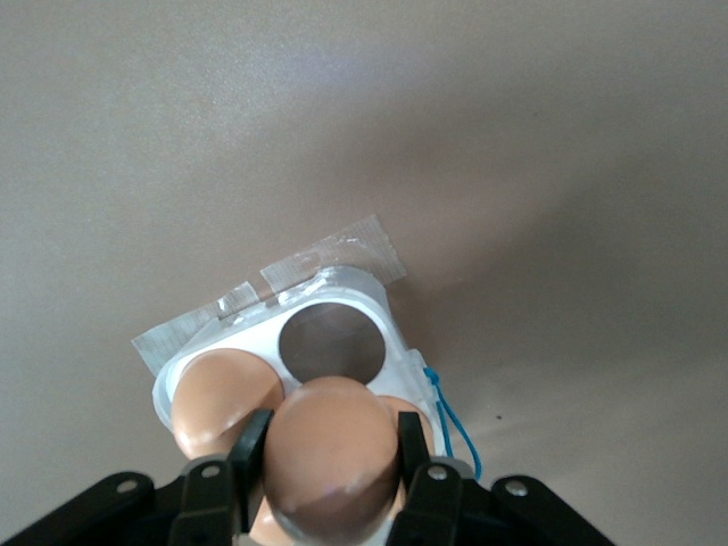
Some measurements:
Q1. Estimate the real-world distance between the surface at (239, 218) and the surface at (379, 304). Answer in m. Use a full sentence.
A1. Measured point to point, the surface at (239, 218) and the surface at (379, 304) are 0.071 metres apart.

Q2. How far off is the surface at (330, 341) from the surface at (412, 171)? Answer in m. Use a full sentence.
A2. From the surface at (412, 171) to the surface at (330, 341) it is 0.084 metres.

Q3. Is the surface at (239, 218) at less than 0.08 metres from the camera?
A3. No

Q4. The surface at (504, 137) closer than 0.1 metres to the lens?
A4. No

